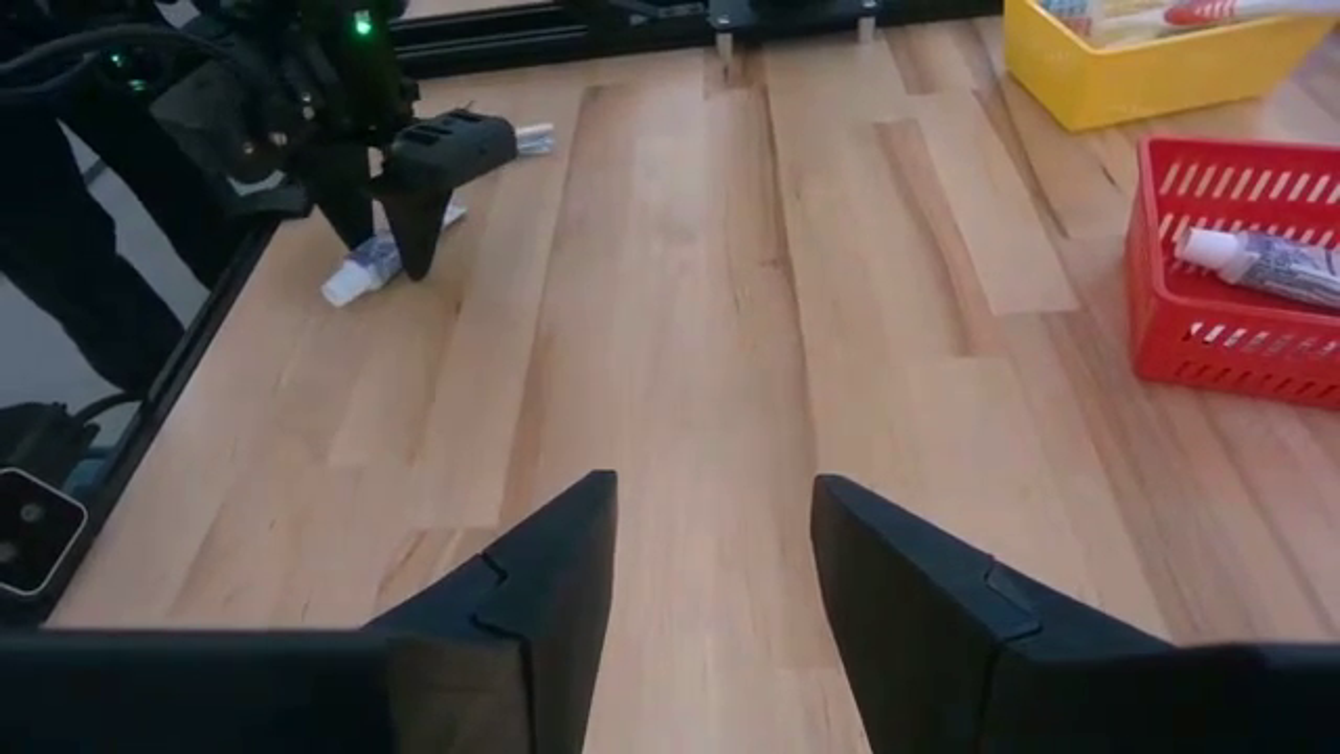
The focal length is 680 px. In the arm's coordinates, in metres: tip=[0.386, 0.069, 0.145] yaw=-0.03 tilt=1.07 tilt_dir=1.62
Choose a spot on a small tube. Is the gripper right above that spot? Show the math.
Small tube: at (1267, 262)
Where the gripper would land: (758, 733)
Error right in the image ≈ 0.244 m
Error up in the image ≈ 0.178 m
Image right, in the arm's axes = (cos(yaw), sin(yaw)) = (cos(-0.03), sin(-0.03)) = (1.000, -0.030)
Image up, in the arm's axes = (-sin(yaw), cos(yaw)) = (0.030, 1.000)
Move = error right × image right + error up × image up = 0.244 × (1.000, -0.030) + 0.178 × (0.030, 1.000) = (0.249, 0.171) m
Goal = tip + move = (0.386, 0.069) + (0.249, 0.171) = (0.635, 0.240) m
Distance to move = √(0.249² + 0.171²) = 0.302 m
Lined up (within 0.02 m)? 0.302 ≥ 0.02, so no
